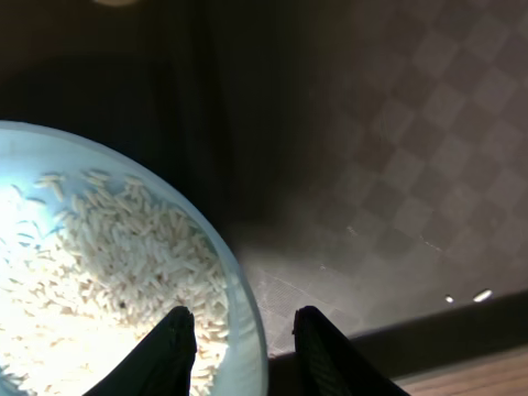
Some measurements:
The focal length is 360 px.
When the loose rice at pixel (107, 259) is dragged toward the photo's centre, which side of it leads, left or right?
right
Left or right: which direction should I push the brown tray at pixel (404, 165) to widen its gap from the photo's centre line?
right
If the gripper pushed the loose rice at pixel (107, 259) sideways away from itself, which way would the loose rice at pixel (107, 259) slide, right or left, from the camera's view?
left
If the brown tray at pixel (404, 165) were slid sideways to the nearer side edge of the photo, which edge would it reach, right or left?
right
